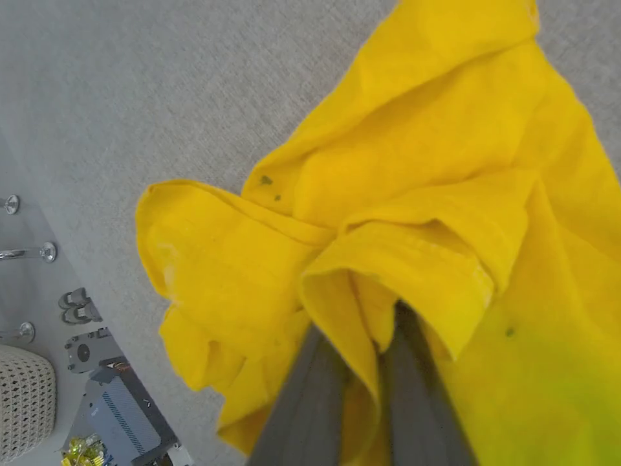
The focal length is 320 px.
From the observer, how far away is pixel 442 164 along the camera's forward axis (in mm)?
95

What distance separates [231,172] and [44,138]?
0.468ft

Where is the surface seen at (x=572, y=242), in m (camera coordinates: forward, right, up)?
(0.083, 0.076, -0.003)

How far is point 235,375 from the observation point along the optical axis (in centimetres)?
12.2

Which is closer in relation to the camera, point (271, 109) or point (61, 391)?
point (271, 109)

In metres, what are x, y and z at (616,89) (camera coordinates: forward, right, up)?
(0.082, 0.091, 0.043)

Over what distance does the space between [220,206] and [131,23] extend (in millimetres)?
123

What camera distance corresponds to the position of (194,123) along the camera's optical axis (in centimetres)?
14.6

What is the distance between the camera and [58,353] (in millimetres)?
768

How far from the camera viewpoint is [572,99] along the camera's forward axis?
0.258ft

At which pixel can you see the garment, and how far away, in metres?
(455, 161), 0.095 metres

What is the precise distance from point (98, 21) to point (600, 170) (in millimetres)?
235

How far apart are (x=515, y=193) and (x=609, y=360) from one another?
0.174 feet

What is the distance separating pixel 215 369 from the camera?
120 millimetres

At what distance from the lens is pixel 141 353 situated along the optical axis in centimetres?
17.0

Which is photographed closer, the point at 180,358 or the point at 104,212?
the point at 180,358

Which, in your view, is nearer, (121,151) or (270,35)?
(270,35)

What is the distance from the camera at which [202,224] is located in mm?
112
